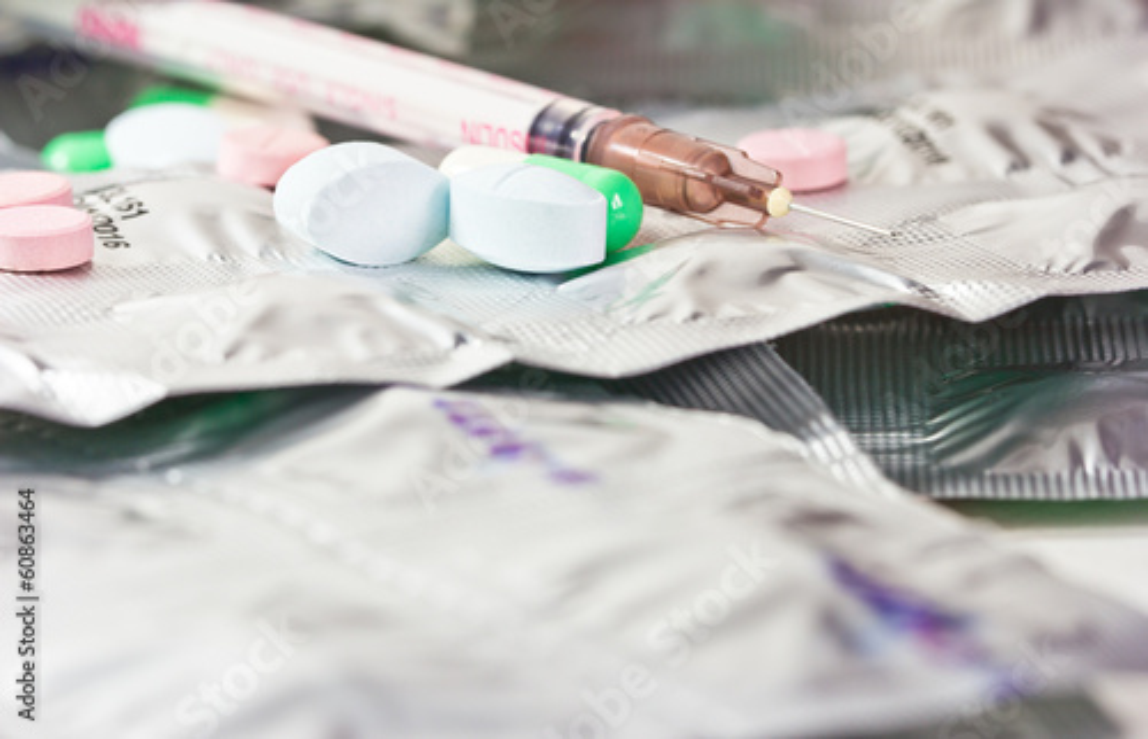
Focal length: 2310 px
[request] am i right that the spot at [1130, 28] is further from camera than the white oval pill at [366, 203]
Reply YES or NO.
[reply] YES.
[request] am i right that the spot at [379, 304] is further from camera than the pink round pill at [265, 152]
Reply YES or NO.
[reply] NO.
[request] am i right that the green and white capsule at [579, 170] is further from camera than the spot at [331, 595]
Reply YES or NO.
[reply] YES.
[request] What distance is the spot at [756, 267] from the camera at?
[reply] 18.8 cm.
